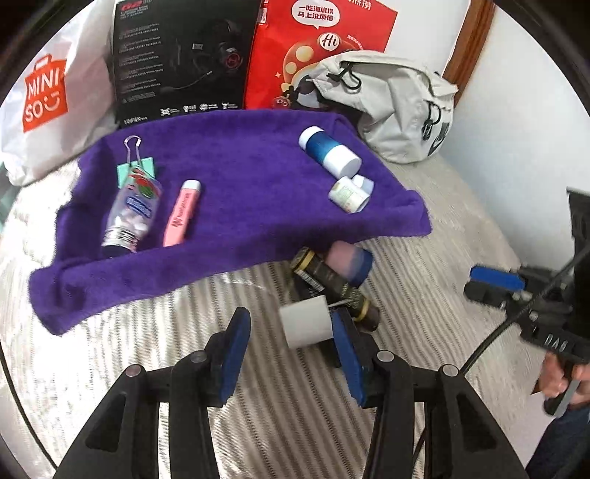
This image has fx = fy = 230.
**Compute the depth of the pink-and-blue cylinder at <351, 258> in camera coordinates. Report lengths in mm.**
about 172 millimetres

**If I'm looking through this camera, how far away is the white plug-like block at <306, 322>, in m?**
about 0.128 metres

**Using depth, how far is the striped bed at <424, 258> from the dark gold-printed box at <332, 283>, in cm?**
about 13.3 centimetres

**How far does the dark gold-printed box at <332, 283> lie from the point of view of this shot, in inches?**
about 6.0 inches

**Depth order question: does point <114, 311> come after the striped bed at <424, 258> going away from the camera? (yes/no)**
no

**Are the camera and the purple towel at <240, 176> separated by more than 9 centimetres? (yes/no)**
yes

